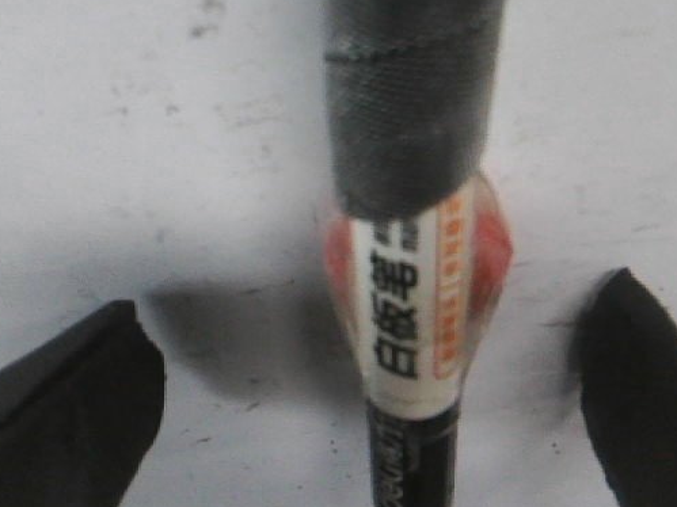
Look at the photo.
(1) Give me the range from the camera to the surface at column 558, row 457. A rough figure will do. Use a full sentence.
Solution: Seen from the camera, the surface at column 558, row 457 lies at a depth of 0.14 metres.
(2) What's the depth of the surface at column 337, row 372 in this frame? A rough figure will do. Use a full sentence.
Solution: The distance between the lens and the surface at column 337, row 372 is 0.13 metres.
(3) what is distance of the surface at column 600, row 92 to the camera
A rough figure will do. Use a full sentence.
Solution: The scene depth at the surface at column 600, row 92 is 0.09 metres.
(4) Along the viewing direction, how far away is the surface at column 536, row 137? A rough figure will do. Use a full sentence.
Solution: The depth of the surface at column 536, row 137 is 0.10 metres.
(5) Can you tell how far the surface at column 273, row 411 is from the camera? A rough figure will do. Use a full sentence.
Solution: The surface at column 273, row 411 appears at a camera distance of 0.14 metres.
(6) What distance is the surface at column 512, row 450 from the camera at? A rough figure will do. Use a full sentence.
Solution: The surface at column 512, row 450 sits 0.14 metres from the camera.
